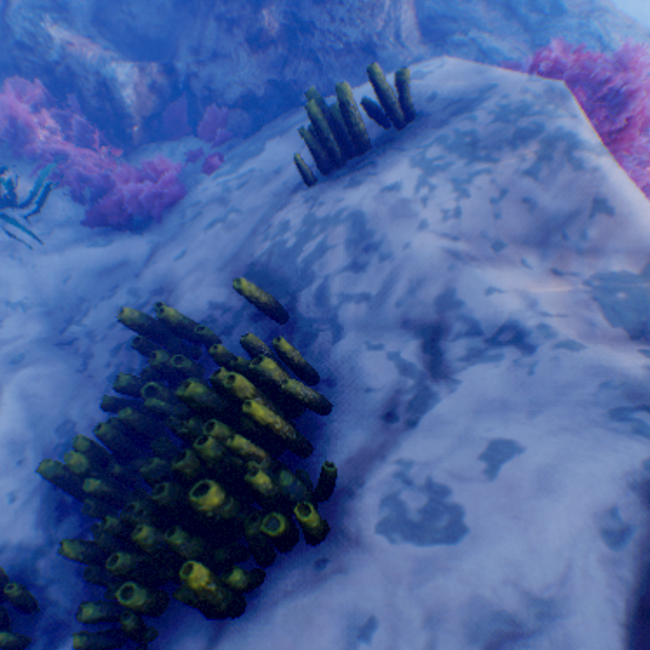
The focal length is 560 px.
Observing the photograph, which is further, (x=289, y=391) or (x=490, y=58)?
(x=490, y=58)

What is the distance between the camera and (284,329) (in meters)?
4.51

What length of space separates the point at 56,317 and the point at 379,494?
4867mm

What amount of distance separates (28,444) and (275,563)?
9.83 ft

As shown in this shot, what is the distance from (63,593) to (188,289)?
2906 millimetres

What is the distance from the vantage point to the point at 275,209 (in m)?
5.48

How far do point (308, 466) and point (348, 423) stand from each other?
0.39 m

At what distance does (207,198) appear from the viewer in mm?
6954

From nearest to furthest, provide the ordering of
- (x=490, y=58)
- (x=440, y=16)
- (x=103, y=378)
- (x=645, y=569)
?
(x=645, y=569), (x=103, y=378), (x=490, y=58), (x=440, y=16)

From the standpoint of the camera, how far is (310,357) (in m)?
4.23

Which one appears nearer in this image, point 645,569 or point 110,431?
point 645,569

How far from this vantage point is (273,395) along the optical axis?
374cm

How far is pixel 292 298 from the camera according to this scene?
4626 mm

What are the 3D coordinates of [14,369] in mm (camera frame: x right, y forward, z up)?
(-3259, 5695, -478)

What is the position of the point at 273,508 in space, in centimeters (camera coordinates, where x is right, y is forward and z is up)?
(-32, 330, -112)

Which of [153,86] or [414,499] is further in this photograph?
[153,86]

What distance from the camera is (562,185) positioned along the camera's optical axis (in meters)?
4.28

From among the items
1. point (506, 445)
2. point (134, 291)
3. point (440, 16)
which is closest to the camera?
point (506, 445)

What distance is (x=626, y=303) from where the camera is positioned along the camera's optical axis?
369 centimetres

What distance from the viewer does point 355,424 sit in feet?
12.1

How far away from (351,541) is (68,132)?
25.7 ft

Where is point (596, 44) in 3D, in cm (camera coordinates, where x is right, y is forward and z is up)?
(377, 817, 388)

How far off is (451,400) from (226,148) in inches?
251
